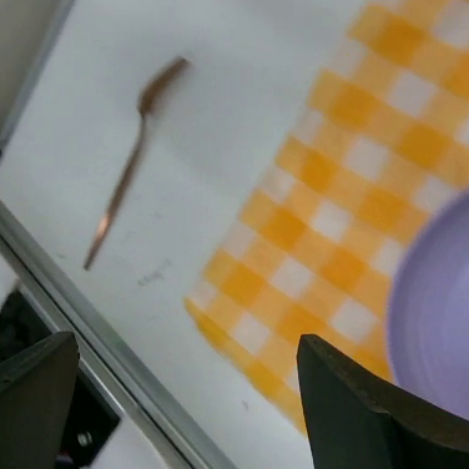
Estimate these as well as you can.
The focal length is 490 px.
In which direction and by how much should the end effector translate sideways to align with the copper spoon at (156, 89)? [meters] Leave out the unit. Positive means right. -0.040
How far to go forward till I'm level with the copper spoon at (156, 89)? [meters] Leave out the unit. 0.338
